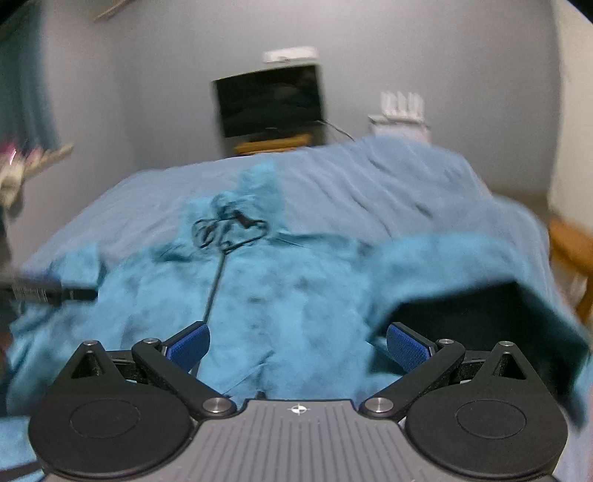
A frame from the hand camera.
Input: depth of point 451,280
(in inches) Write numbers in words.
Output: nine inches
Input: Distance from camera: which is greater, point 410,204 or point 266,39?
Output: point 266,39
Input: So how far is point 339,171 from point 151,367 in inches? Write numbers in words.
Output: thirty-eight inches
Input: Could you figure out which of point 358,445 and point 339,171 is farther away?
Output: point 339,171
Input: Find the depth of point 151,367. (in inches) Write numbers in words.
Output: three inches
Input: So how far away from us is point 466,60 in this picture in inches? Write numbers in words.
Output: fifty-six inches
